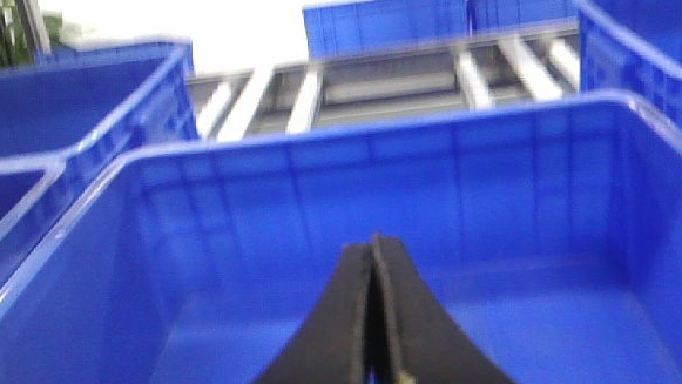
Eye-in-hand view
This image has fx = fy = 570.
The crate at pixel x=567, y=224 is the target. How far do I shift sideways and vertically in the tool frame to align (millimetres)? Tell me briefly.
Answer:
The gripper should go 173 millimetres right and 179 millimetres down.
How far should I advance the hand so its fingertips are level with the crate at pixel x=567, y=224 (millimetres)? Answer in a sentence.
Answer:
The forward offset of the crate at pixel x=567, y=224 from the gripper's fingertips along the gripper's axis is 330 millimetres.
